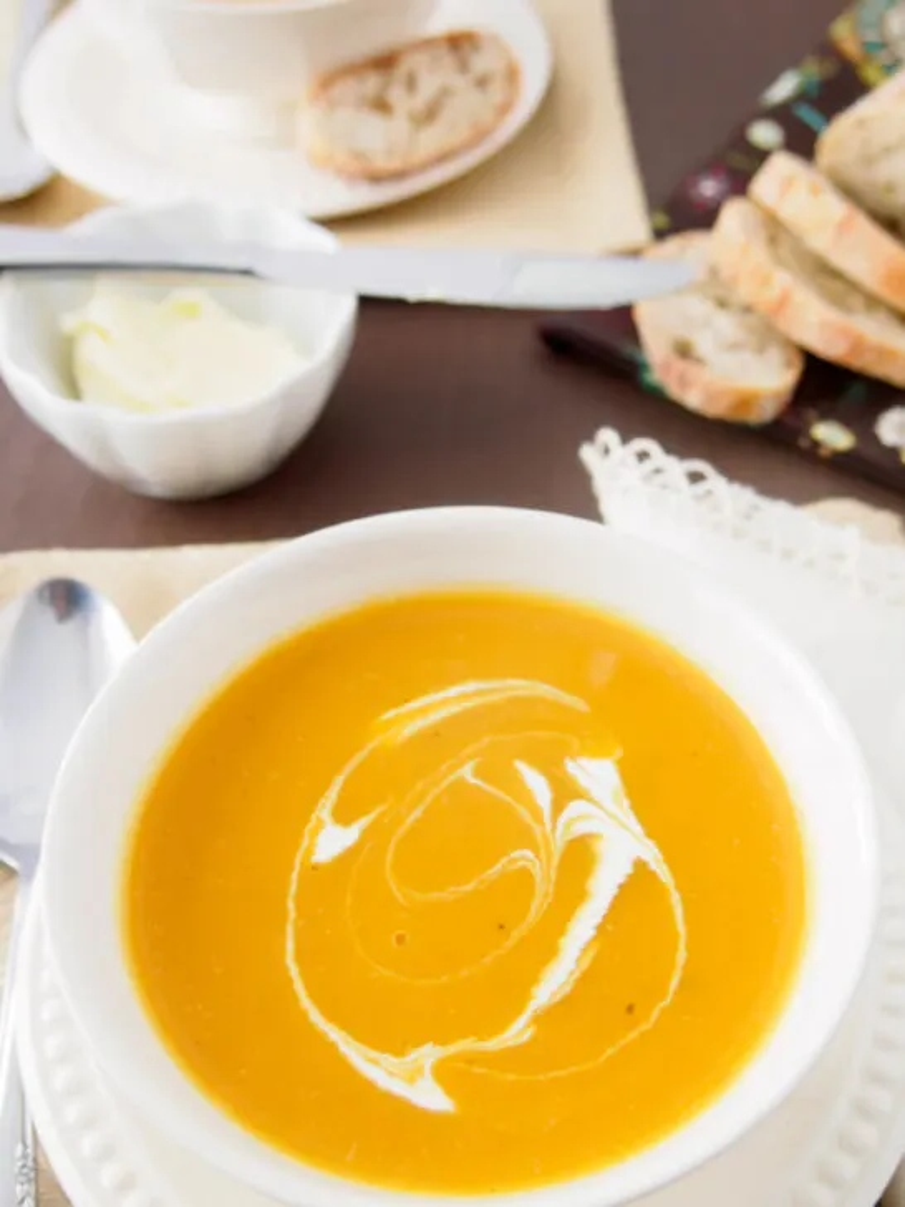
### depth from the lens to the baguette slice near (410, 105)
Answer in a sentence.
I'd say 780 millimeters.

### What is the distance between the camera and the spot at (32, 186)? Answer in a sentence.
The depth is 781 millimeters.

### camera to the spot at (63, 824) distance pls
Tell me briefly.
Estimated at 521 millimeters.

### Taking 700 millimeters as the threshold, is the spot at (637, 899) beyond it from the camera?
nope

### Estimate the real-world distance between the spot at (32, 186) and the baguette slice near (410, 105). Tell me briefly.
approx 137 millimeters

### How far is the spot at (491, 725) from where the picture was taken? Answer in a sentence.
That's 559 millimeters.

